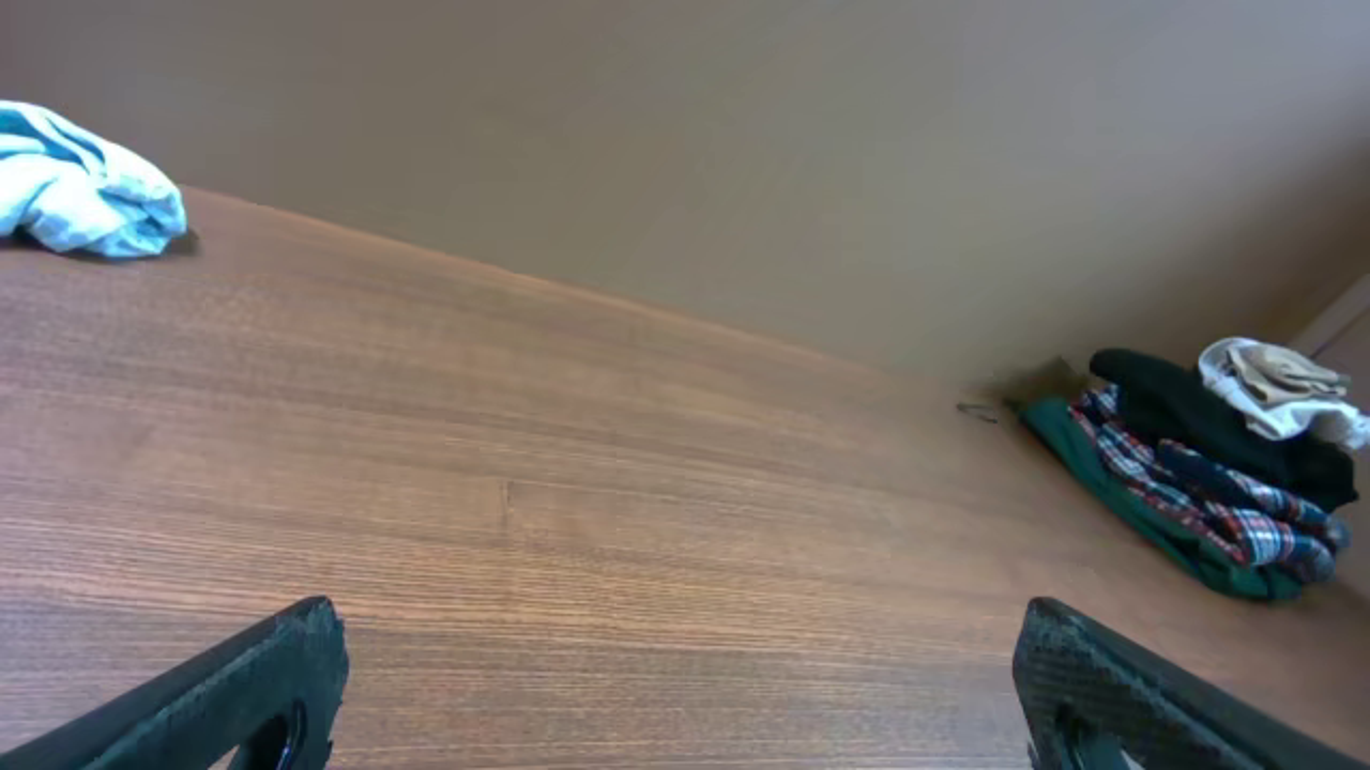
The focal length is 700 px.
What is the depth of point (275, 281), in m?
0.447
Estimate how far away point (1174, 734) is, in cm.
6.6
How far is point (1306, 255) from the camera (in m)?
0.801
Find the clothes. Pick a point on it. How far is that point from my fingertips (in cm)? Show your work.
Where the fingertips would meet: at (679, 632), depth ≈ 9.5 cm
Clothes: at (88, 191), depth ≈ 38.6 cm
Forward = object depth − fingertip depth = 38.6 − 9.5 = 29.1 cm
Right of the fingertips ≈ -33.5 cm
Down from the fingertips ≈ -14.4 cm
Distance = √(forward² + right² + down²) = √(29.1² + (-33.5)² + (-14.4)²) = 46.7 cm
